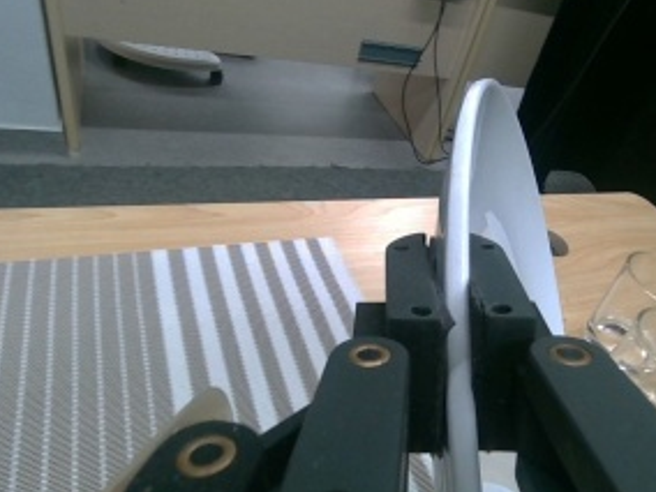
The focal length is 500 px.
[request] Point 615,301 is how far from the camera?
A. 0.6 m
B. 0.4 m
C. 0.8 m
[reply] B. 0.4 m
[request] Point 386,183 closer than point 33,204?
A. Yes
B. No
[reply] B. No
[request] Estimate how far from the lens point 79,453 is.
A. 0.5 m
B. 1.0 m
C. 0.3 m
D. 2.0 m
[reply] C. 0.3 m
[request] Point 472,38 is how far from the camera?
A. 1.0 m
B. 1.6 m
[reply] B. 1.6 m
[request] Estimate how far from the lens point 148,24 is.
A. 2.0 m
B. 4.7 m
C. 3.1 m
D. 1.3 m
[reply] D. 1.3 m
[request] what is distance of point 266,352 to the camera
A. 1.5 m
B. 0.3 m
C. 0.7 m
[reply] B. 0.3 m
